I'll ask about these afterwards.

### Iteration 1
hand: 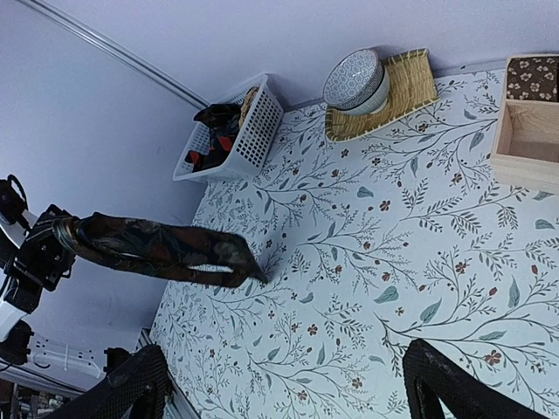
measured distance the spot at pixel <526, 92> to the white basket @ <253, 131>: 0.518 meters

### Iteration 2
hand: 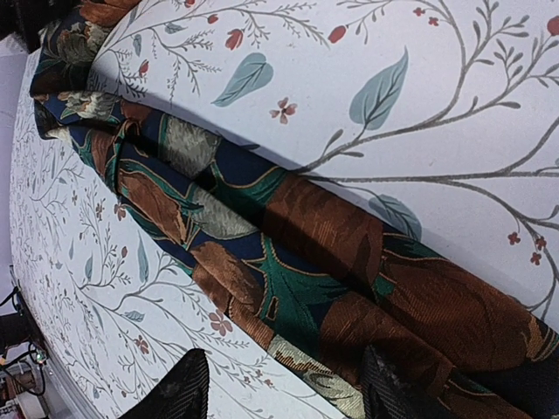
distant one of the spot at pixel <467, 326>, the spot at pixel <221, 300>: the spot at pixel <221, 300>
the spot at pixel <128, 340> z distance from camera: 0.188 meters
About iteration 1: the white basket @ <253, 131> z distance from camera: 0.631 meters
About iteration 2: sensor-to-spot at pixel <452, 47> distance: 0.080 meters
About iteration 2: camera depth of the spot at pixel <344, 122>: 0.102 meters
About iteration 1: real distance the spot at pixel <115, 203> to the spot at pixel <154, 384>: 0.819 meters
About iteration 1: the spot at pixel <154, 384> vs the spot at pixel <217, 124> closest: the spot at pixel <154, 384>
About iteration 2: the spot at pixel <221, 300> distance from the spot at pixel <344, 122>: 0.089 meters
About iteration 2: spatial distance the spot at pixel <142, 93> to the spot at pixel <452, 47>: 0.169 meters
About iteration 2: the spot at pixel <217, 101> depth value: 0.132 meters
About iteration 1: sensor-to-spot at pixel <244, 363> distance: 0.459 meters
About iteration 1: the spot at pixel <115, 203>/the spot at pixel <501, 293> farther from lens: the spot at pixel <115, 203>
